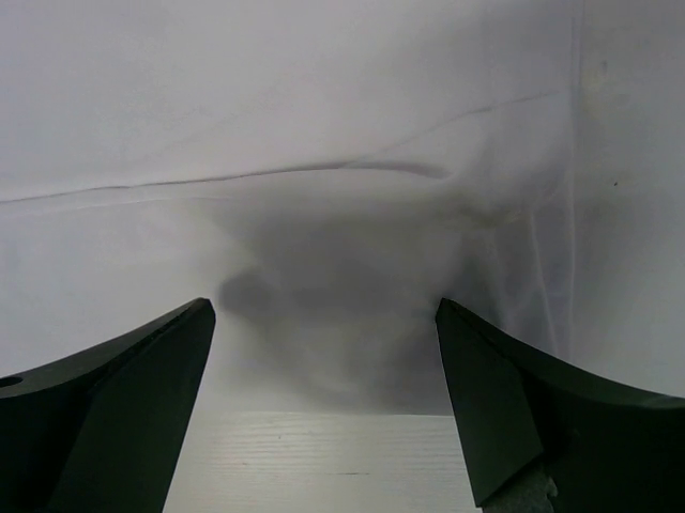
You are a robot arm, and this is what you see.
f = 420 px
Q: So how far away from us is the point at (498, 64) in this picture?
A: 4 inches
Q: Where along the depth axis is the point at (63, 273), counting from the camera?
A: 7 inches
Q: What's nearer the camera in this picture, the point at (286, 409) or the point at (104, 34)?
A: the point at (104, 34)
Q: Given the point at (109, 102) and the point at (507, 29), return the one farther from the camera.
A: the point at (109, 102)
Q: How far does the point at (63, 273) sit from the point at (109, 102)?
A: 3 inches
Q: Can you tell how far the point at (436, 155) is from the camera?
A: 5 inches
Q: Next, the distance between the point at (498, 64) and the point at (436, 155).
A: 1 inch
